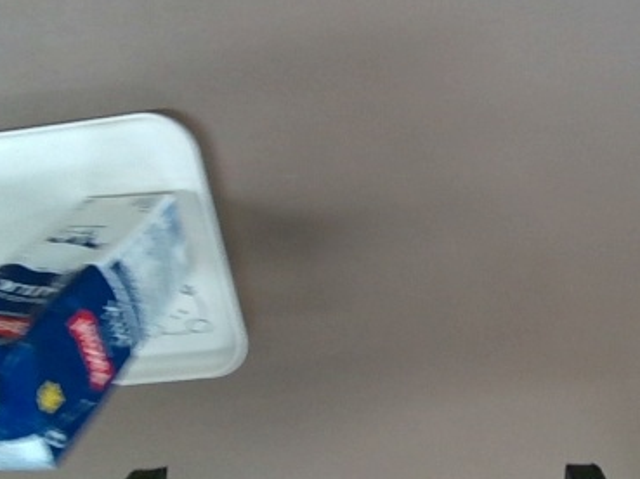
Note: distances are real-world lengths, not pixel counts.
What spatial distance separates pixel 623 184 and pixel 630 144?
30 millimetres

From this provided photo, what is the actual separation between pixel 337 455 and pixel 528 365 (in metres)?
0.191

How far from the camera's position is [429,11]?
44.1 cm

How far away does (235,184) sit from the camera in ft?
1.691

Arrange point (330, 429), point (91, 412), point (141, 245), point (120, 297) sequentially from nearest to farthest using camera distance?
1. point (91, 412)
2. point (120, 297)
3. point (141, 245)
4. point (330, 429)

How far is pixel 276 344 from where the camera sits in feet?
1.855

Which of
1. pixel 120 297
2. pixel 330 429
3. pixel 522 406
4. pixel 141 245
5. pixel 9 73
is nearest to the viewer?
pixel 120 297

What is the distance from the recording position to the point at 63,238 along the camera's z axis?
450mm

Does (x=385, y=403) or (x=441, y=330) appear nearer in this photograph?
(x=441, y=330)

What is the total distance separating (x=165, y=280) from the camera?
499 millimetres

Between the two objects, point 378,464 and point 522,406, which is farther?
point 378,464

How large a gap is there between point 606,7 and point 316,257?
0.902 feet

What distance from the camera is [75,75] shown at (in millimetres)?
501

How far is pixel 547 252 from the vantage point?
49.2cm

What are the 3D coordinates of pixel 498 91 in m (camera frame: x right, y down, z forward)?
(0.124, -0.103, 0.452)

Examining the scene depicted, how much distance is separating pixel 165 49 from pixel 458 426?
37.8 cm

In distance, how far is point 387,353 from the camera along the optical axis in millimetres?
551

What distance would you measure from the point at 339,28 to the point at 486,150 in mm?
133

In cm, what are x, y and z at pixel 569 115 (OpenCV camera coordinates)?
(17.4, -8.7, 45.0)

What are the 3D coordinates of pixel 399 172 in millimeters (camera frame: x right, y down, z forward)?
(59, -49, 488)

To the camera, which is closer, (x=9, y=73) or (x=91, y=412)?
(x=91, y=412)

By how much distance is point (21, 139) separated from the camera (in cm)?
52.0

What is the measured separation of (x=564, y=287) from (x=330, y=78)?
236 millimetres
